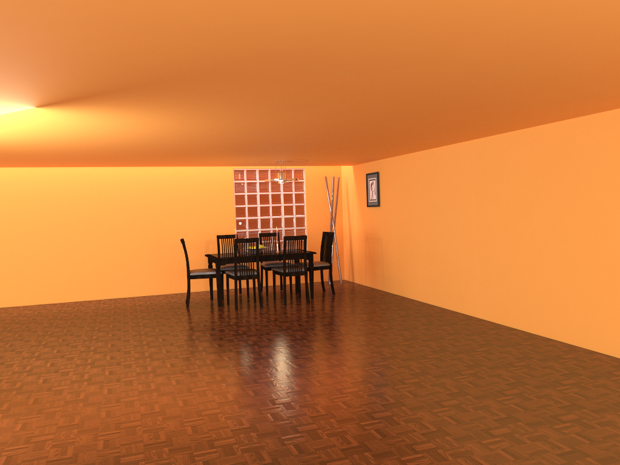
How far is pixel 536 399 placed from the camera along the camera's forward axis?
9.81 ft

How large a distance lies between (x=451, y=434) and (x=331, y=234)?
14.6 ft

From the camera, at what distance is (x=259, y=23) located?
1760mm

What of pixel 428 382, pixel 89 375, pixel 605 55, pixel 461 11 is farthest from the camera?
pixel 89 375

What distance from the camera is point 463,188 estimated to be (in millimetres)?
5321

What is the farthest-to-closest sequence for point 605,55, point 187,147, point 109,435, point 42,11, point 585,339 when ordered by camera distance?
point 187,147 > point 585,339 > point 109,435 > point 605,55 > point 42,11

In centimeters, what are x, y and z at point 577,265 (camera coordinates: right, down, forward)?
(201, 25, 403)

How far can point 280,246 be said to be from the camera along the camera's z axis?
26.0 ft

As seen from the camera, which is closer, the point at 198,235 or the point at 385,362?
the point at 385,362

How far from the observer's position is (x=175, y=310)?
6.14 metres

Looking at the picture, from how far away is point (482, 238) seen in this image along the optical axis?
5.07 metres

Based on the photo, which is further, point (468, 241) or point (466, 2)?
point (468, 241)

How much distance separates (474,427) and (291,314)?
3.18 metres

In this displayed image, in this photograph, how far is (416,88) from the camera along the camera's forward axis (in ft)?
9.22

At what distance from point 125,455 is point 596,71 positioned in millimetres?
2857

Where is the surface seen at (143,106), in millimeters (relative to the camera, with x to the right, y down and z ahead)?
(-938, -712, 3029)

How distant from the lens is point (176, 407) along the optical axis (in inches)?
120

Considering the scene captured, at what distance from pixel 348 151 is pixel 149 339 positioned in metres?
2.81

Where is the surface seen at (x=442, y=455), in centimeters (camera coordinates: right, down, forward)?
(58, 98, 236)

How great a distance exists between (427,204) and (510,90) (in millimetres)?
3069

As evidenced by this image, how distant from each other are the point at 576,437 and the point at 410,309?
3220 millimetres

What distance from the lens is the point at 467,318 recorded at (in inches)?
205

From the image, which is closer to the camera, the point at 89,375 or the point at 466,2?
the point at 466,2
